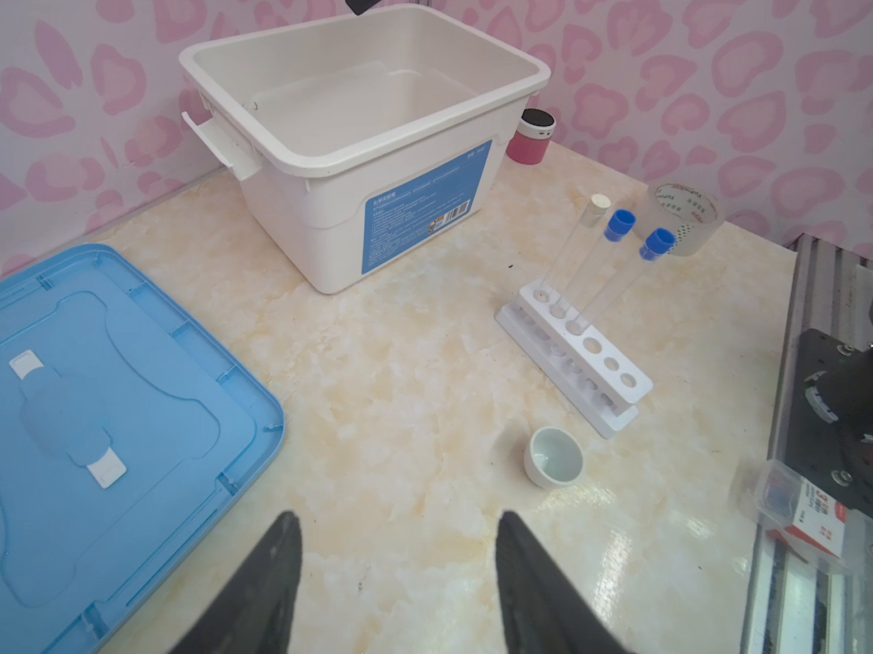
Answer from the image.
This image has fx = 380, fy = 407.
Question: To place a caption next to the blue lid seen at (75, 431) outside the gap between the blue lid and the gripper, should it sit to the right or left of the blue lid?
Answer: left

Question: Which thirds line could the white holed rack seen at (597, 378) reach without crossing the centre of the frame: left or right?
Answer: right

